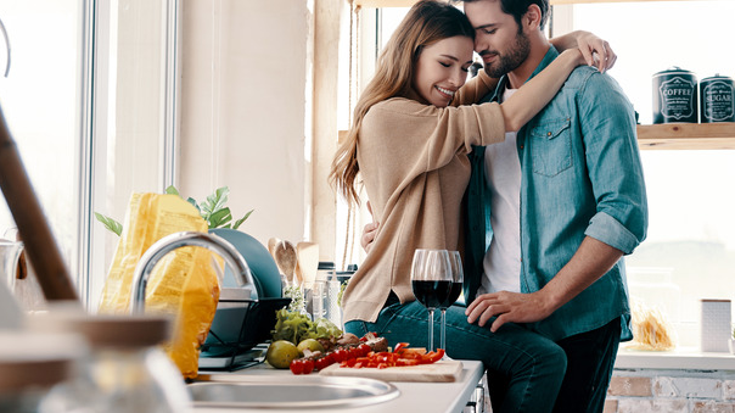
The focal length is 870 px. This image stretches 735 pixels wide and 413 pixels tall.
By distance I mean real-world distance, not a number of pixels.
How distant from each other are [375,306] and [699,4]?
7.50ft

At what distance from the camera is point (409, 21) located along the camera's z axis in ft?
7.09

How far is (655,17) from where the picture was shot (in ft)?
11.5

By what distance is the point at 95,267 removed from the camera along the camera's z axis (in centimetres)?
239

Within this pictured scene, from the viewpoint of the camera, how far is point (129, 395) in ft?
1.13

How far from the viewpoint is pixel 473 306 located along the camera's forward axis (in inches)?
71.5

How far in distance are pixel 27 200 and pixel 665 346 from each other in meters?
2.78

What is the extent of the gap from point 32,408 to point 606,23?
349 centimetres

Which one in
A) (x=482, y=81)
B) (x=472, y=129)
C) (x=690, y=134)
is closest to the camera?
(x=472, y=129)

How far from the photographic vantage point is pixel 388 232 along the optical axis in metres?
1.98

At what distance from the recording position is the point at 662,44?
11.4ft

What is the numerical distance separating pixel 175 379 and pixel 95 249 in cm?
210

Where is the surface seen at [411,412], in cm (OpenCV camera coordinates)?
(5, 24, 103)

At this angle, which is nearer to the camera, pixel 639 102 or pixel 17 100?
pixel 17 100

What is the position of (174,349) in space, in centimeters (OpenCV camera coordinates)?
(-28, 21, 128)

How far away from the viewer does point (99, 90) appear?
245 centimetres

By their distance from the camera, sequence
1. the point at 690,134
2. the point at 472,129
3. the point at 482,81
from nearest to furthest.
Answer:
the point at 472,129
the point at 482,81
the point at 690,134

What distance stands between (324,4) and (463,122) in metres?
1.50

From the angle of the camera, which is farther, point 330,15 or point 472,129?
point 330,15

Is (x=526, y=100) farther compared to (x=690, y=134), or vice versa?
(x=690, y=134)

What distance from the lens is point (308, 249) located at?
2.48 metres

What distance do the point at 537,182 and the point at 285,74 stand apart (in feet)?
4.26

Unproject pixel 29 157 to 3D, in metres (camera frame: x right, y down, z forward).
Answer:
(-0.80, -0.12, 2.10)
